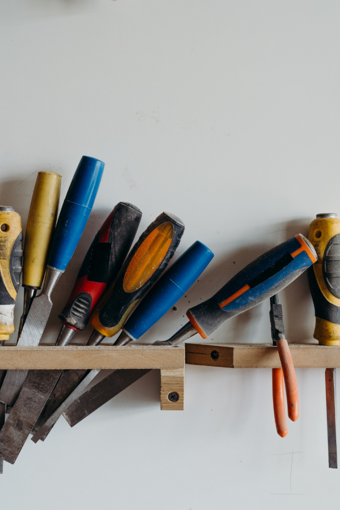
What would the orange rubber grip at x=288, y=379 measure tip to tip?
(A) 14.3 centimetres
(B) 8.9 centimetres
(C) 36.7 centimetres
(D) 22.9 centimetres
(B) 8.9 centimetres

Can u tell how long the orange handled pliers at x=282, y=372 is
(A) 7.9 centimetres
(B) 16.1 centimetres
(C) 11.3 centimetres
(B) 16.1 centimetres

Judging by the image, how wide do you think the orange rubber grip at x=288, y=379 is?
1.3 centimetres.

